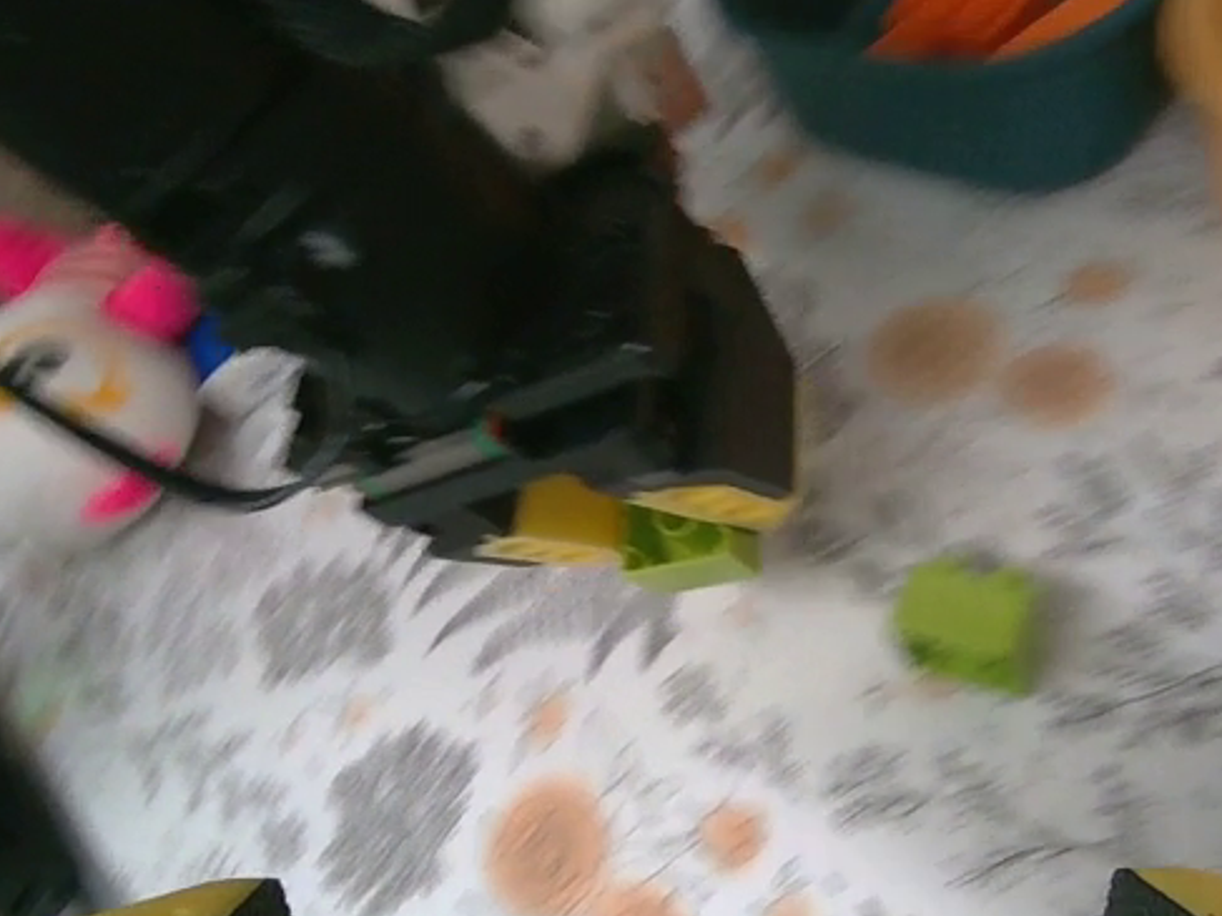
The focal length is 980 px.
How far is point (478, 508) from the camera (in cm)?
21.2
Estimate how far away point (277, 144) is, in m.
0.142
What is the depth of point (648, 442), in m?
0.179
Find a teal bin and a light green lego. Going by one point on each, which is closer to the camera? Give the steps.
Teal bin: at (1037, 121), depth ≈ 28.9 cm
Light green lego: at (673, 553), depth ≈ 24.4 cm
Comparison: 24.4 < 28.9
Closer to the camera: light green lego
